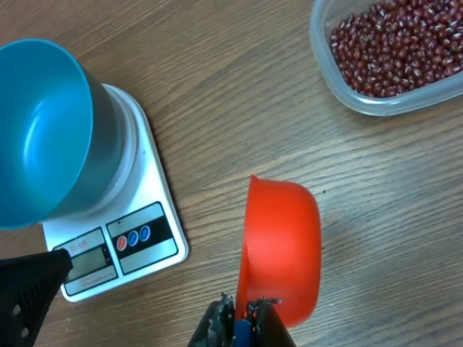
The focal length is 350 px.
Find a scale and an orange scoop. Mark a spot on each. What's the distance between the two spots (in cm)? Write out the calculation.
Scale: at (123, 241), depth ≈ 35.5 cm
Orange scoop: at (280, 255), depth ≈ 12.5 cm
Gap in the image plane ≈ 14.3 cm
Depth gap = 35.5 − 12.5 = 23.0 cm
Distance = √(gap in the image plane² + depth gap²) = √(14.3² + 23.0²) = 27.1 cm
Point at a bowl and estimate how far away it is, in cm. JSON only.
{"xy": [32, 147], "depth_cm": 37.4}
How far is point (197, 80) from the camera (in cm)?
37.4
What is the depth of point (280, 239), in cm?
12.7
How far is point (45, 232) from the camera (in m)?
0.382
